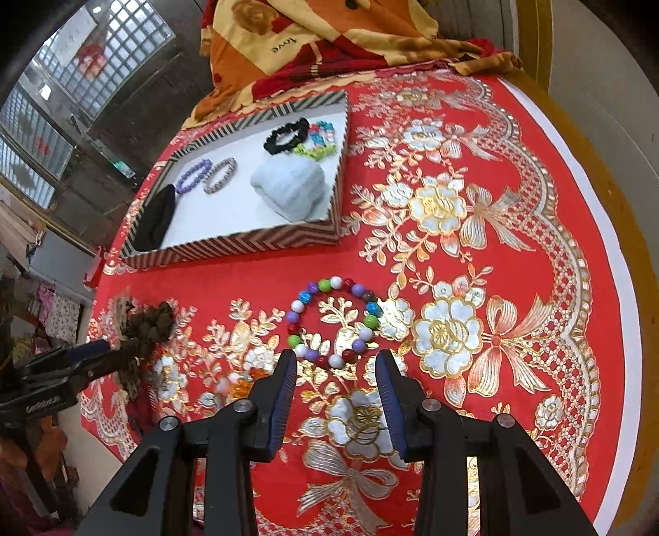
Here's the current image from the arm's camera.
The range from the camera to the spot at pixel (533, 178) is 17cm.
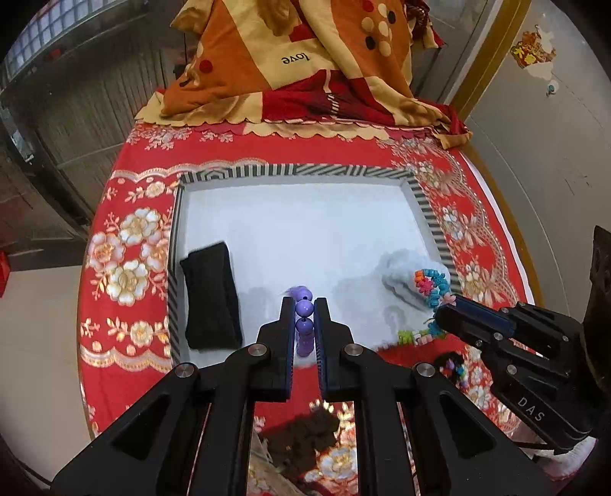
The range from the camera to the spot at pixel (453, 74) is 52cm.
